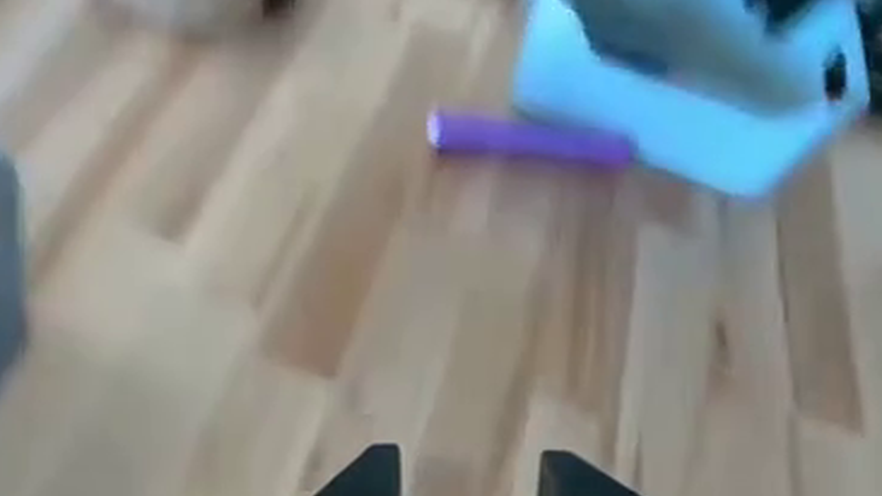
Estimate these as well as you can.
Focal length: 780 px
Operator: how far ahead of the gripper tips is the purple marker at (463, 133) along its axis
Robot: 35.8 cm forward.
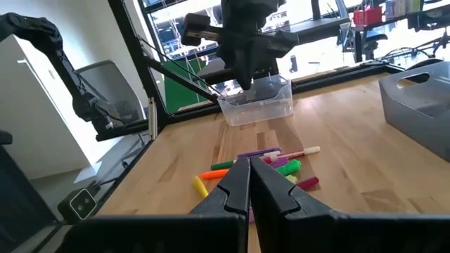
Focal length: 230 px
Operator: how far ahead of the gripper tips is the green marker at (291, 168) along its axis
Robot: 23.0 cm forward.
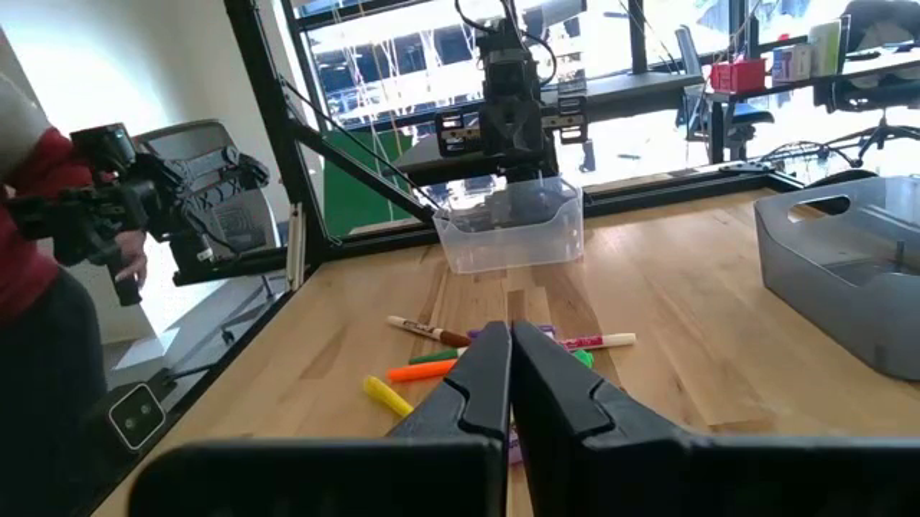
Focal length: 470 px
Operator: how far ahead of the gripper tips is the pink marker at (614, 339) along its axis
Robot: 26.6 cm forward.
